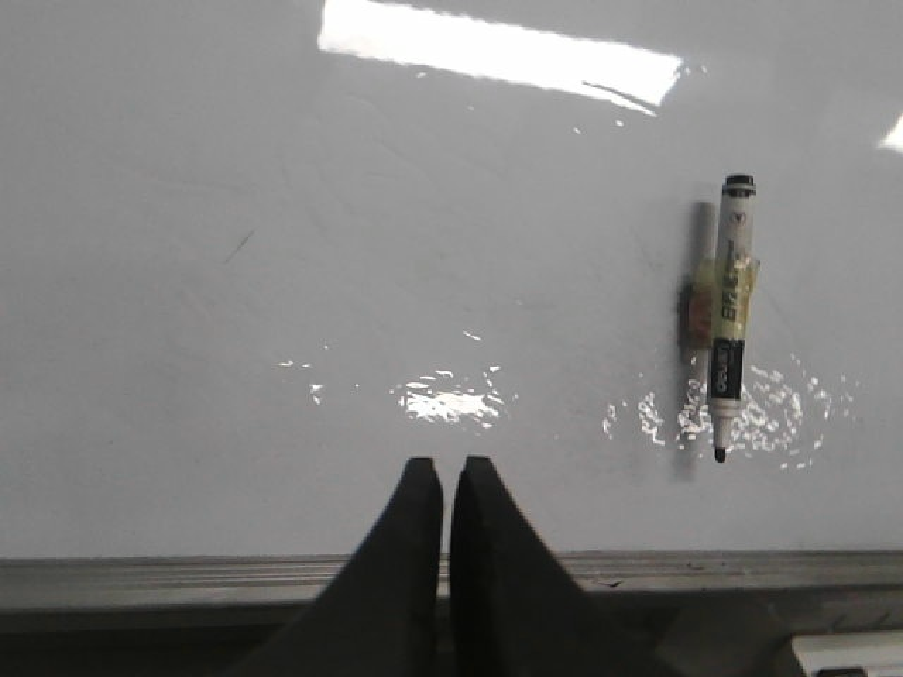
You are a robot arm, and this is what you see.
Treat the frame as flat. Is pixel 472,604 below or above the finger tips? In the frame, pixel 472,604 is below the finger tips.
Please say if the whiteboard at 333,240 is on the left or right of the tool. I'd say left.
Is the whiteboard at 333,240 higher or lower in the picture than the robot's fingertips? In the picture, the whiteboard at 333,240 appears higher than the robot's fingertips.
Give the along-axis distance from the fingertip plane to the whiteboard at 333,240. About 0.182 meters, forward only.
